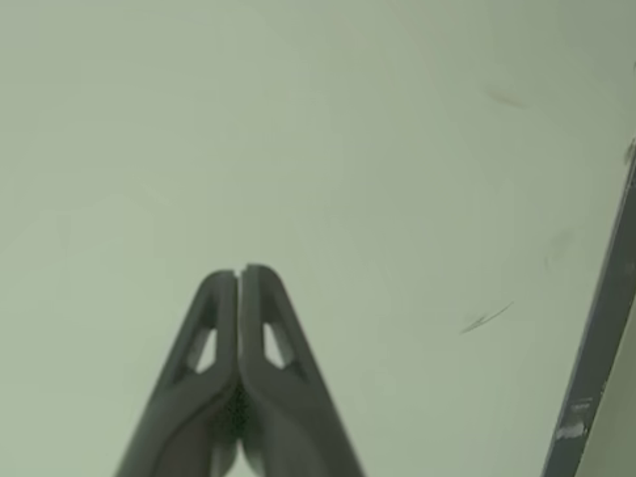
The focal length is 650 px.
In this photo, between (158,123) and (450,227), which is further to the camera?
(450,227)

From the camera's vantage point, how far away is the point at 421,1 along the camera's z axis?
52.9 cm

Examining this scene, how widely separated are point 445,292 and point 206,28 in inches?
13.52

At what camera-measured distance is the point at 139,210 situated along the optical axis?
53.1 cm

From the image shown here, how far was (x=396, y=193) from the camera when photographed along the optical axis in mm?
598

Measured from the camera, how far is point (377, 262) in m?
0.62

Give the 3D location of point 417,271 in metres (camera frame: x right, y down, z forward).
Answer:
(0.094, 0.033, 0.644)

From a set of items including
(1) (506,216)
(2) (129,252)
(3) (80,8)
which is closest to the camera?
(3) (80,8)

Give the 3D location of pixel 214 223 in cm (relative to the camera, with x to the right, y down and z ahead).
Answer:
(-8.9, -1.4, 55.7)

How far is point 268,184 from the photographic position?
1.827ft

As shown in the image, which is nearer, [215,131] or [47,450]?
[215,131]

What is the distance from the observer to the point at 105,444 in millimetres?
628

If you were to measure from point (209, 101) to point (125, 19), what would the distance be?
86mm

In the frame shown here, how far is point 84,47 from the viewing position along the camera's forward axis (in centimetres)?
46.5

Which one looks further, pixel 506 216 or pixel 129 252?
pixel 506 216

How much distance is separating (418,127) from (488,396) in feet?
1.12

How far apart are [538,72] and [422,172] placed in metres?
0.12

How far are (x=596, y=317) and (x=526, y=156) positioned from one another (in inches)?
8.82

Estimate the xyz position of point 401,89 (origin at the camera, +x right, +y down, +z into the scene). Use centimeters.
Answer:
(6.5, -11.9, 55.6)

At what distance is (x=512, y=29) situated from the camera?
0.56 meters

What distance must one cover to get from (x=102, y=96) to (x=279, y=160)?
0.498ft

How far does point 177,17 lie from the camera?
477mm

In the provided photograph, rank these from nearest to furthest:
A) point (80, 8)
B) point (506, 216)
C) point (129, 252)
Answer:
point (80, 8), point (129, 252), point (506, 216)
